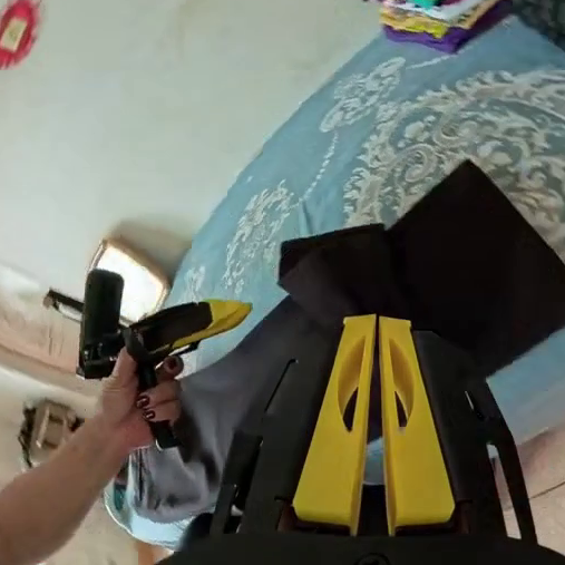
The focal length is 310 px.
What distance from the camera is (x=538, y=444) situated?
0.51m

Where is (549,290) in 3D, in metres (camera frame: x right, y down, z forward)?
(0.206, -0.001, 0.183)

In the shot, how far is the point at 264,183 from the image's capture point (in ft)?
2.68

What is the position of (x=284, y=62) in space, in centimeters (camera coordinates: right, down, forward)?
(-3.4, -65.7, 83.6)

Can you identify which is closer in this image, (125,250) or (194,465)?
(194,465)

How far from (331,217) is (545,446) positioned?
2.406 feet

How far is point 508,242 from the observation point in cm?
21.5

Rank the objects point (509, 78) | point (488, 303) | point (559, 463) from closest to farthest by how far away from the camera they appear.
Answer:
point (488, 303)
point (509, 78)
point (559, 463)

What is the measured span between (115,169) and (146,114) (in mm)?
223

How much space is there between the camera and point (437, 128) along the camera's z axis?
0.38 meters

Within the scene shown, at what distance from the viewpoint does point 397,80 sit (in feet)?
1.78

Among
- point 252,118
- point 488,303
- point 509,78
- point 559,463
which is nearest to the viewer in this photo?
point 488,303

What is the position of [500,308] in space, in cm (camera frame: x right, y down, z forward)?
(17.5, 1.7, 20.9)

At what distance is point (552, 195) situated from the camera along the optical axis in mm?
204

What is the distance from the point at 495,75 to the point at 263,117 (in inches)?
29.82

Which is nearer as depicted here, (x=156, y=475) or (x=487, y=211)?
(x=487, y=211)

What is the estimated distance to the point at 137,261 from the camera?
1.23 metres

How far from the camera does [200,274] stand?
0.97m

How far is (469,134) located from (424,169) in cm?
8.1

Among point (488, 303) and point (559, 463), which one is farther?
point (559, 463)

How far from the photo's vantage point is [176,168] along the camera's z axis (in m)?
1.04

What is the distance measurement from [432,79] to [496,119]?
0.22 m

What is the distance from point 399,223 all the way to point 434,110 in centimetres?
24.4
